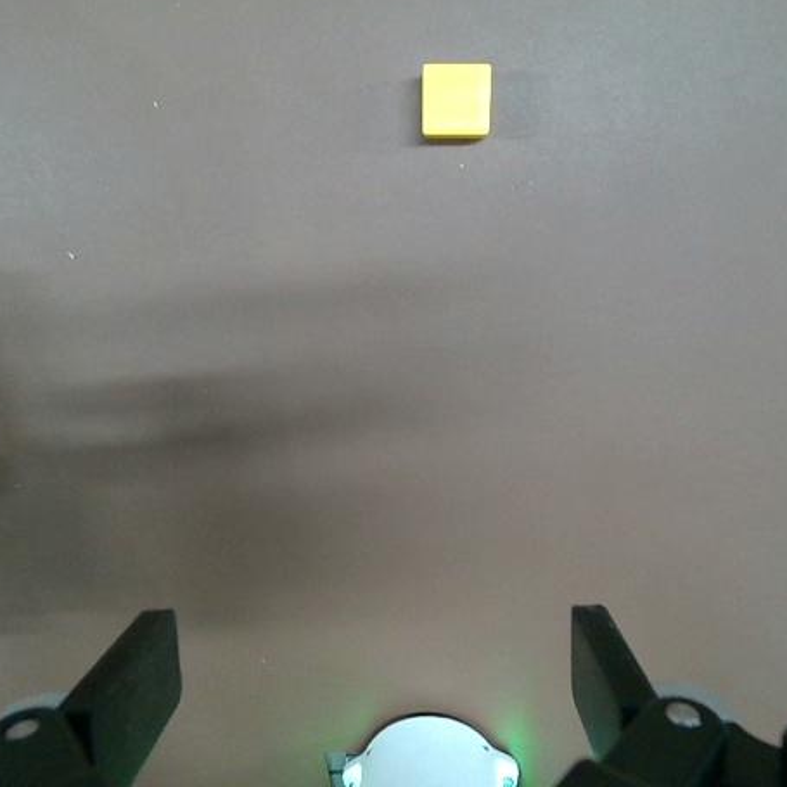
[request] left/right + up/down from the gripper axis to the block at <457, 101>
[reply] right 42 mm; up 223 mm
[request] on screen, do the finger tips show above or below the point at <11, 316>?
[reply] below
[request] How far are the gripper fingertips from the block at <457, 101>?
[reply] 427 mm
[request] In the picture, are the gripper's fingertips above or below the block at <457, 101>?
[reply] below
